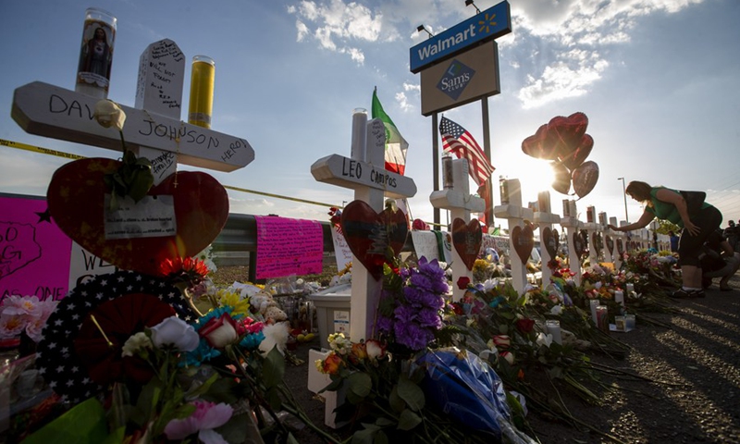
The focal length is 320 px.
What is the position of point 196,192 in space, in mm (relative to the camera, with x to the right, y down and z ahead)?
(-705, -118, 1285)

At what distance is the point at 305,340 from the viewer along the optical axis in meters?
2.72

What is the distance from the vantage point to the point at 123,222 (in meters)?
1.11

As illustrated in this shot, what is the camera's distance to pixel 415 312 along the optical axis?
146 cm

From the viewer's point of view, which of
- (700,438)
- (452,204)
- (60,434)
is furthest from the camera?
(452,204)

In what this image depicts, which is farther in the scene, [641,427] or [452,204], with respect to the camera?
[452,204]

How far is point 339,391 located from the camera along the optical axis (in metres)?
1.52

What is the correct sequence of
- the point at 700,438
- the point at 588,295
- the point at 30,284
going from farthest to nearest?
the point at 588,295 > the point at 30,284 > the point at 700,438

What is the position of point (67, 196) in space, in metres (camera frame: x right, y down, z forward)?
(-0.98, -0.08, 1.03)

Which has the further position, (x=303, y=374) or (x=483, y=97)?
(x=483, y=97)

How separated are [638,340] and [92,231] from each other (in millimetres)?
4025

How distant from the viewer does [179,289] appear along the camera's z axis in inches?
44.8

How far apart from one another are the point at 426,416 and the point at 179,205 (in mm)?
1314

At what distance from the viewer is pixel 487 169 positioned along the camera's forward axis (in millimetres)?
7207

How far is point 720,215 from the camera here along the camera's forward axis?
495cm

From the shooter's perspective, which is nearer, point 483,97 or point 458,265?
point 458,265

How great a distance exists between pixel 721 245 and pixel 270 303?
7.49 metres

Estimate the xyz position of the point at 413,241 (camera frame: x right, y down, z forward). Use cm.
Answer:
(67, 31, 491)

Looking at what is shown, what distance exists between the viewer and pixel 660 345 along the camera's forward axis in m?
2.74

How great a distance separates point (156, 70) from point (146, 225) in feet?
2.20

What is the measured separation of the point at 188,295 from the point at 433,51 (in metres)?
15.0

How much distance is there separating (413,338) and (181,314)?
3.04 ft

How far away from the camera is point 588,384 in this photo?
6.48 feet
